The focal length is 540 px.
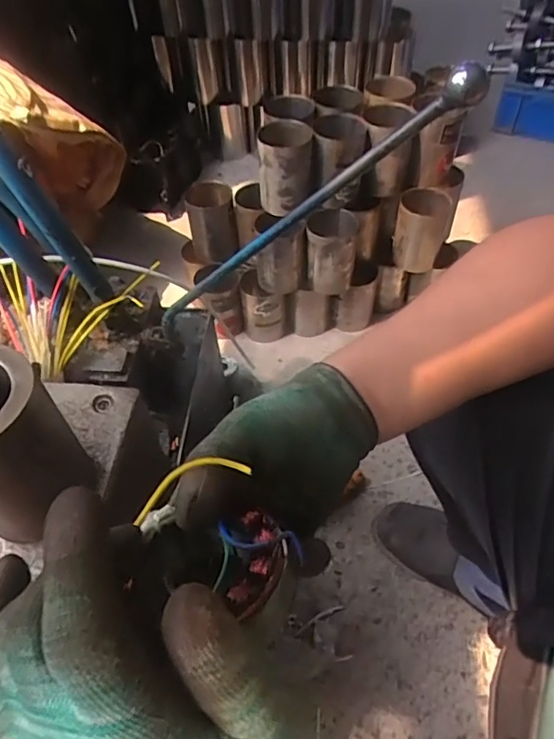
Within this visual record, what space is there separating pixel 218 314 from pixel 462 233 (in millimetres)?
637

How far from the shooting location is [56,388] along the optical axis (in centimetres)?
50.8

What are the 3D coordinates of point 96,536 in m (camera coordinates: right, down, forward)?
(-0.060, 0.056, 0.180)

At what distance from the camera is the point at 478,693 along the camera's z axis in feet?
2.374

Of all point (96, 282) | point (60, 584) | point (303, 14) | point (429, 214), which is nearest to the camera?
point (60, 584)

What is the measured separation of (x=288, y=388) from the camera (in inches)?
12.77

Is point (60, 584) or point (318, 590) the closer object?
point (60, 584)

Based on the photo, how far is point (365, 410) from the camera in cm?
34.1

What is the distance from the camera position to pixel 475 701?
0.717m

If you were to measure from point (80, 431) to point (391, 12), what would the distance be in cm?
117.9

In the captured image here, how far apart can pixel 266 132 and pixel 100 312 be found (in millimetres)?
480

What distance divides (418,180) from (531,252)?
0.659 m

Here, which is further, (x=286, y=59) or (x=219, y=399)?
(x=286, y=59)

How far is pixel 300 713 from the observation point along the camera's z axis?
0.706 metres

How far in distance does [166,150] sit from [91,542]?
138.1 centimetres

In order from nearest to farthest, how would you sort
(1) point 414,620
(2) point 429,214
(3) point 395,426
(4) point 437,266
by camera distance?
(3) point 395,426, (1) point 414,620, (2) point 429,214, (4) point 437,266

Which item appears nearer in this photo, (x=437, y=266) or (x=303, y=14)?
(x=437, y=266)

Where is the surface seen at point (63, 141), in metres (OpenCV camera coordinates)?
(-0.366, -0.391, 0.927)

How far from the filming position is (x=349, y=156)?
859 mm

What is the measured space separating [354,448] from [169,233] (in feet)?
3.704

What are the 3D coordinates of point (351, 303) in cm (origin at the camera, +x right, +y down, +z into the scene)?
(14.9, -13.2, 107.5)

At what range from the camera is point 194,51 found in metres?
1.442

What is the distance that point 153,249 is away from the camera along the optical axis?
135.3 centimetres
